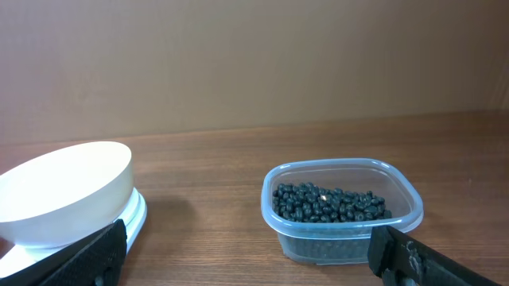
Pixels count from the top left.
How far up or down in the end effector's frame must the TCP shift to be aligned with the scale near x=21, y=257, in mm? It's 184mm down.
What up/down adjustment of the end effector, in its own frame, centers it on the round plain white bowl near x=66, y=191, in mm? Move 146mm down.
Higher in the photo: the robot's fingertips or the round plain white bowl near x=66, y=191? In the photo, the round plain white bowl near x=66, y=191 appears higher than the robot's fingertips.
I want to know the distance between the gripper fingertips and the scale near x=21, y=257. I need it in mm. Approximately 368mm.
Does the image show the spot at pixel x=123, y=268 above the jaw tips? No.
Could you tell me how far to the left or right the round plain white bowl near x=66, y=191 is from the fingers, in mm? It's 270mm left.
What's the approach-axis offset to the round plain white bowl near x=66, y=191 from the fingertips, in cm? Around 23.4cm forward.
